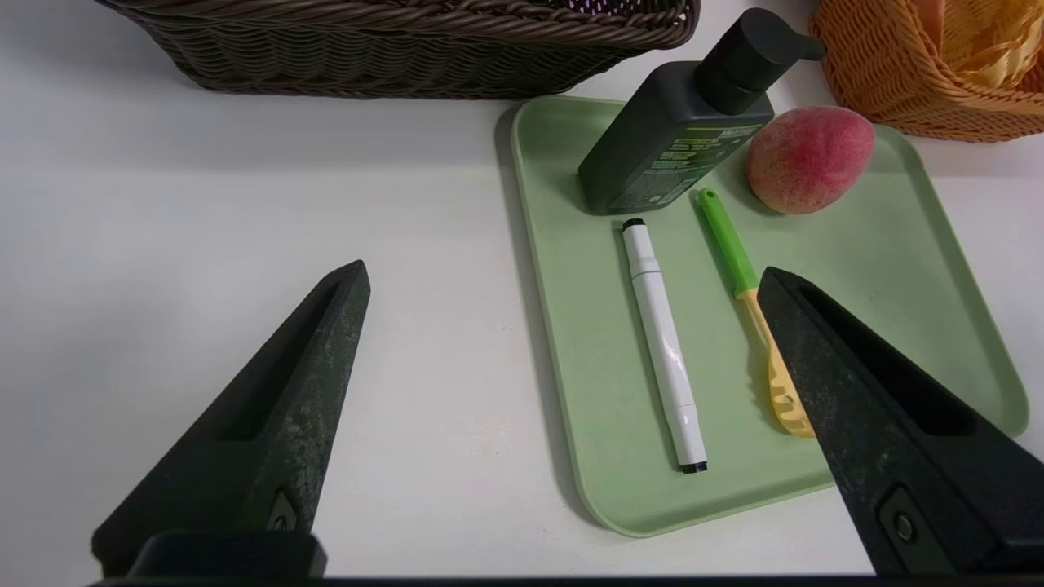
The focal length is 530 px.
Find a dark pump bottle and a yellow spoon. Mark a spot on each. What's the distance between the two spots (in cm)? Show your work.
Dark pump bottle: at (697, 108), depth: about 24.8 cm
Yellow spoon: at (712, 205), depth: about 35.9 cm
Offset in the image plane: about 5.4 cm
Depth offset = 35.9 - 24.8 = 11.1 cm
Distance = sqrt(offset in the image plane^2 + depth offset^2) = sqrt(5.4^2 + 11.1^2) = 12.3 cm
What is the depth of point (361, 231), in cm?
28.5
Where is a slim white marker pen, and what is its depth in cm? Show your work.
Location: (647, 278)
Edges: (632, 219), (695, 472)
Apparent span = sqrt((695 - 632)^2 + (472 - 219)^2) = 261 px
Actual span: about 15.2 cm
Depth = focal length * actual span / apparent span = 530 * 15.2 / 261 = 30.9 cm
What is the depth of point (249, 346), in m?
0.249
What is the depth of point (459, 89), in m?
0.318
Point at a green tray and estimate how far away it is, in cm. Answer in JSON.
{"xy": [871, 247], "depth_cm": 41.5}
